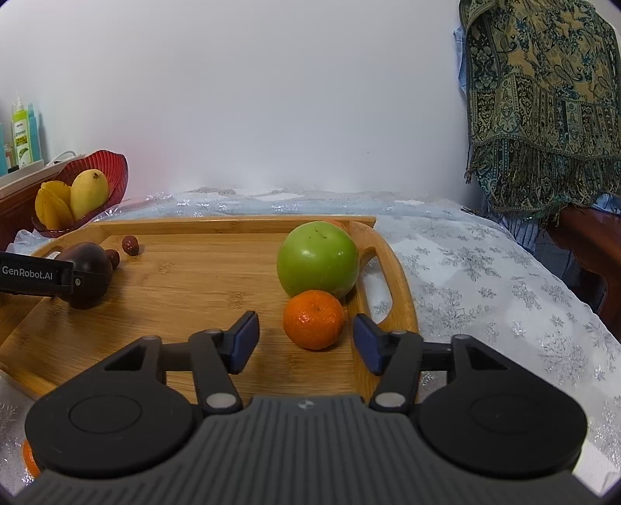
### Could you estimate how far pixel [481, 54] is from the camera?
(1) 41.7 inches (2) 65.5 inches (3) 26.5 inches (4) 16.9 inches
4

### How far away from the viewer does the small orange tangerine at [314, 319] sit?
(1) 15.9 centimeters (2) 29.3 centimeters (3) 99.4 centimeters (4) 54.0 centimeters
1

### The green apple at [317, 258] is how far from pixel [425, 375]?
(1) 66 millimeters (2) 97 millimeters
2

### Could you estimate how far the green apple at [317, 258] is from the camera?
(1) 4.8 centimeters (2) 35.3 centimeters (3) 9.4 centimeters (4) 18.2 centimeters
4

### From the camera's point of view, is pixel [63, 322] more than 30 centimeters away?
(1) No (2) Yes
1

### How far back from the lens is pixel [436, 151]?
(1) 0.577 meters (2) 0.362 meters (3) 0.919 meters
1

